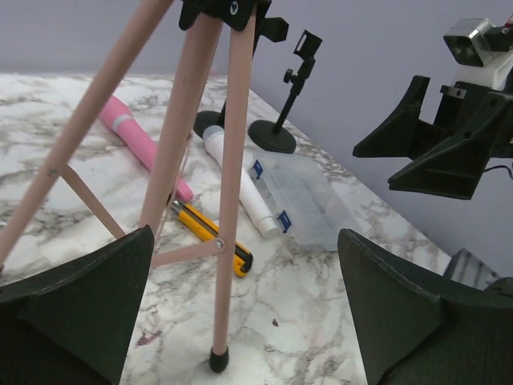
If the robot picked up the white microphone seen at (x=260, y=216) and carried it to the tripod seen at (x=182, y=111), would that object end up farther from the camera or closer to it than where it started?
closer

To drag the white microphone seen at (x=260, y=216) across to the tripod seen at (x=182, y=111), does it go up or down in the image?
up

What's the sideways direction that gets the gripper in line with the tripod seen at (x=182, y=111)?
left

Compared to the tripod seen at (x=182, y=111), is the white microphone seen at (x=260, y=216) more to the left or to the right in this photo?
right

